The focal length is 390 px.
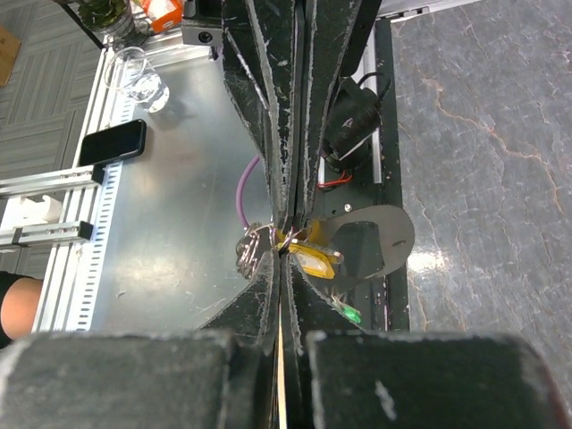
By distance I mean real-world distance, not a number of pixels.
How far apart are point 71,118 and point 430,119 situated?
208.2cm

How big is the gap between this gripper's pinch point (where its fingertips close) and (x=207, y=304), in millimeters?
444

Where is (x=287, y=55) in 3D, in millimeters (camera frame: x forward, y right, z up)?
(116, 0, 48)

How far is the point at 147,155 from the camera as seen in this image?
2.307 feet

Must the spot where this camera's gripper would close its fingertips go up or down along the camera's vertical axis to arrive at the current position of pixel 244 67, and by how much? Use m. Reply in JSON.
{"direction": "up", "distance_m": 0.072}

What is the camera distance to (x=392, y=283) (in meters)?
0.496

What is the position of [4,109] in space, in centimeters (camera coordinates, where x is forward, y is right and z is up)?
(232.5, -171.9, 64.0)

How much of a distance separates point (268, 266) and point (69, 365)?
94 mm

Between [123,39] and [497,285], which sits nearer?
[497,285]

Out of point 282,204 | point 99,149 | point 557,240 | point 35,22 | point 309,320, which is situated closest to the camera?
point 309,320

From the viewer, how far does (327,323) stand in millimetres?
81

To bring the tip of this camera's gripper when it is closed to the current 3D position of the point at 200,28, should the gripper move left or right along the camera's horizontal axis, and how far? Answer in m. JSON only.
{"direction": "left", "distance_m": 0.033}

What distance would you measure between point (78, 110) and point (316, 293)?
2.361 metres

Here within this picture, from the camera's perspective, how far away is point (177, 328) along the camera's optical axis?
0.566 metres

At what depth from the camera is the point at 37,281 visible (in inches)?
32.77

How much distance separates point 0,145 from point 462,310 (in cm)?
261.0

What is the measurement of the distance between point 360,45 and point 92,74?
2381 millimetres

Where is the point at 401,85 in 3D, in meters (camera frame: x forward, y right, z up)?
(0.587, 0.177, 0.197)

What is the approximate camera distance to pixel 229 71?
0.163m

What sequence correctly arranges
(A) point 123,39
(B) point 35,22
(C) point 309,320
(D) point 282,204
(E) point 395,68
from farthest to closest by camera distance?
(B) point 35,22, (A) point 123,39, (E) point 395,68, (D) point 282,204, (C) point 309,320

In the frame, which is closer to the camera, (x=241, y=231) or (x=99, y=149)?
(x=241, y=231)

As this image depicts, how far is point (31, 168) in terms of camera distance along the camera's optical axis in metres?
2.041

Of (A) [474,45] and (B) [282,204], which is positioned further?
(A) [474,45]

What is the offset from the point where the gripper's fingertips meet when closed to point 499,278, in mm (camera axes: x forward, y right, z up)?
(307, 256, -58)

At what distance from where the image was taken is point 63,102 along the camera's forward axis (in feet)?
7.063

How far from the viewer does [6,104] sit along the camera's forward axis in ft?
7.663

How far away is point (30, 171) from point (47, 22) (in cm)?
114.6
